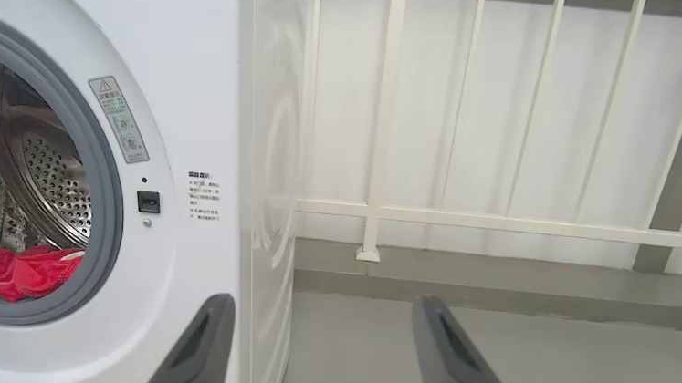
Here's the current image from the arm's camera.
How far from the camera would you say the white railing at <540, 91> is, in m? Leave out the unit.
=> 1.206
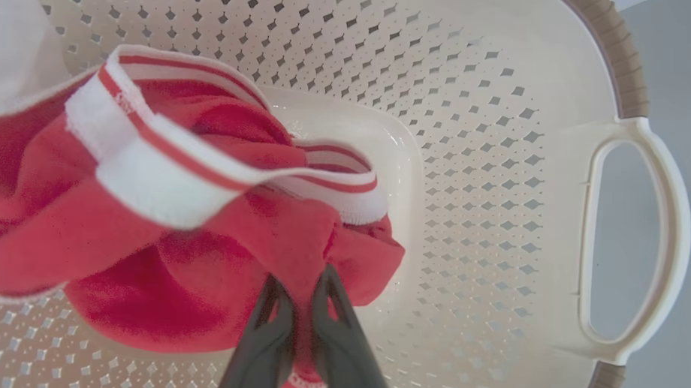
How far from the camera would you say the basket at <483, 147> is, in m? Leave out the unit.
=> 0.213
